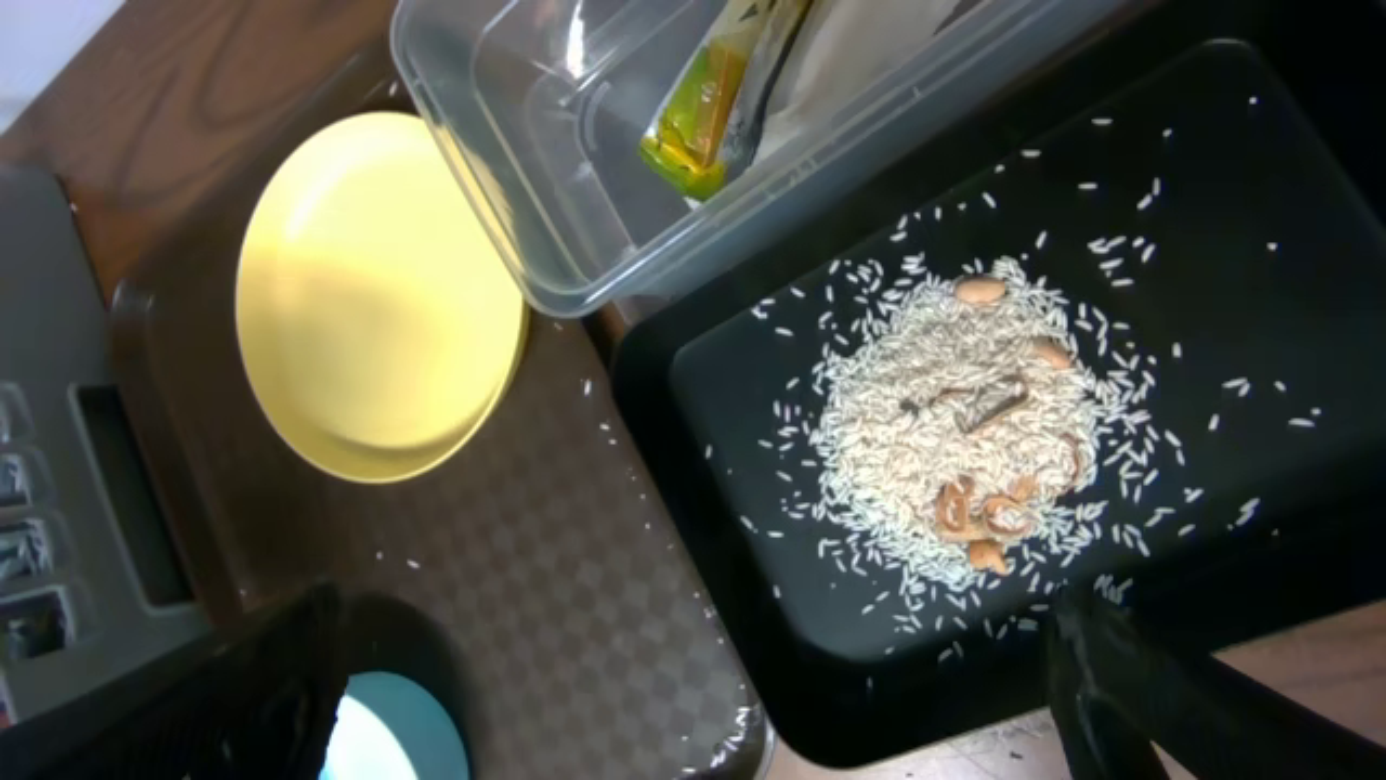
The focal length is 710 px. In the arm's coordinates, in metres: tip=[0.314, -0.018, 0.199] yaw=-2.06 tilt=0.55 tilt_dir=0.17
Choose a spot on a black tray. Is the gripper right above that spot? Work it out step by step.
Black tray: at (1272, 315)
Spot straight below the gripper: (865, 472)
Gap right in the picture ≈ 0.136 m
Gap up in the picture ≈ 0.060 m
Picture right, in the arm's axes = (cos(yaw), sin(yaw)) = (cos(-2.06), sin(-2.06)) = (-0.470, -0.883)
Picture up, in the arm's axes = (-sin(yaw), cos(yaw)) = (0.883, -0.470)
Move = gap right · picture right + gap up · picture up = 0.136 · (-0.470, -0.883) + 0.060 · (0.883, -0.470) = (-0.011, -0.148) m
New position = tip + move = (0.314, -0.018) + (-0.011, -0.148) = (0.303, -0.166) m
Length of the move = √((-0.011)² + (-0.148)²) = 0.148 m
Lined up (within 0.02 m)? 0.148 ≥ 0.02, so no
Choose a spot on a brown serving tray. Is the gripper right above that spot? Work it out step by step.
Brown serving tray: at (546, 616)
Spot straight below the gripper: (865, 472)
Gap right in the picture ≈ -0.151 m
Gap up in the picture ≈ -0.077 m
Picture right, in the arm's axes = (cos(yaw), sin(yaw)) = (cos(-2.06), sin(-2.06)) = (-0.470, -0.883)
Picture up, in the arm's axes = (-sin(yaw), cos(yaw)) = (0.883, -0.470)
Move = gap right · picture right + gap up · picture up = -0.151 · (-0.470, -0.883) + (-0.077) · (0.883, -0.470) = (0.003, 0.170) m
New position = tip + move = (0.314, -0.018) + (0.003, 0.170) = (0.317, 0.152) m
Length of the move = √(0.003² + 0.170²) = 0.170 m
Lined up (within 0.02 m)? 0.170 ≥ 0.02, so no
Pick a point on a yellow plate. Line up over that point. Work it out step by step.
Yellow plate: at (382, 310)
Spot straight below the gripper: (865, 472)
Gap right in the picture ≈ -0.249 m
Gap up in the picture ≈ 0.075 m
Picture right, in the arm's axes = (cos(yaw), sin(yaw)) = (cos(-2.06), sin(-2.06)) = (-0.470, -0.883)
Picture up, in the arm's axes = (-sin(yaw), cos(yaw)) = (0.883, -0.470)
Move = gap right · picture right + gap up · picture up = -0.249 · (-0.470, -0.883) + 0.075 · (0.883, -0.470) = (0.183, 0.185) m
New position = tip + move = (0.314, -0.018) + (0.183, 0.185) = (0.497, 0.167) m
Length of the move = √(0.183² + 0.185²) = 0.260 m
Lined up before the move (within 0.02 m)? 0.260 ≥ 0.02, so no
